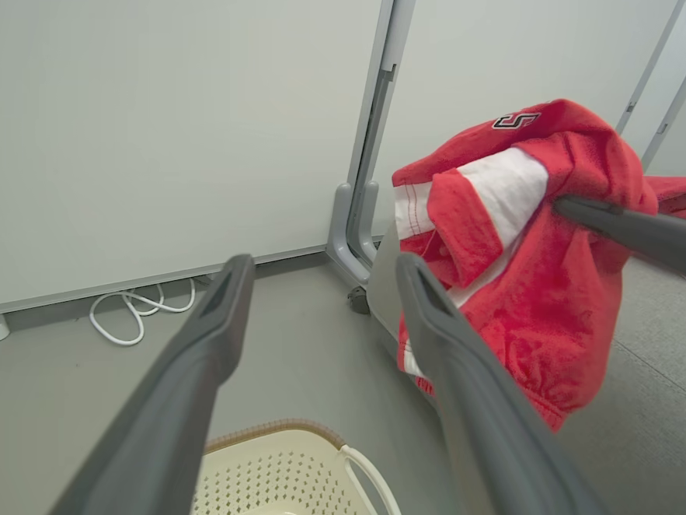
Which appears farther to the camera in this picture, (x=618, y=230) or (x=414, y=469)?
(x=414, y=469)

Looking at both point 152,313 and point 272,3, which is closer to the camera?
point 272,3

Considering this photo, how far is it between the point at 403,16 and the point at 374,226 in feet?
1.585

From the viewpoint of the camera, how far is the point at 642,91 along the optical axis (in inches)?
50.70

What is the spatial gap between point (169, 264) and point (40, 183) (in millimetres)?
255

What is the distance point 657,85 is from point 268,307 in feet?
4.873

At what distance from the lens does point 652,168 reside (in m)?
1.334

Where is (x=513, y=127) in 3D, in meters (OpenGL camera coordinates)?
(0.098, 0.074, -0.214)

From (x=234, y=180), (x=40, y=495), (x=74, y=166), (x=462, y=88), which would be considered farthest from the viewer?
(x=462, y=88)

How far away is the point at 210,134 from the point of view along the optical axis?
63.9 cm

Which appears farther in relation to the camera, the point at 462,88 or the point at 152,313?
the point at 462,88

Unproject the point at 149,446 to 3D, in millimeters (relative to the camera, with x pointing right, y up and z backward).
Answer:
(-30, -29, -58)

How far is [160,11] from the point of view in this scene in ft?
1.654

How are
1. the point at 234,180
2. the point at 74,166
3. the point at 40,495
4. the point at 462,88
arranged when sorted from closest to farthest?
the point at 40,495 < the point at 74,166 < the point at 234,180 < the point at 462,88

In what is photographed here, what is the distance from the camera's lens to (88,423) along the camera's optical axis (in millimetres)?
553

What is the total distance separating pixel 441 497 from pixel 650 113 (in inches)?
57.74

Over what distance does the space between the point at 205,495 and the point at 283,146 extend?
22.31 inches

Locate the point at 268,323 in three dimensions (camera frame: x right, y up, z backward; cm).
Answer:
(-15.3, -13.5, -79.1)

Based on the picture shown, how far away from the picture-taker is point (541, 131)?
0.208m

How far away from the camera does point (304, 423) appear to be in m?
0.444

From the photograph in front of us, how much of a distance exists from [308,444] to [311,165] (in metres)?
0.531

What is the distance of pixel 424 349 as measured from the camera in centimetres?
7.8

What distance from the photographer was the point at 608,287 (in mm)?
182
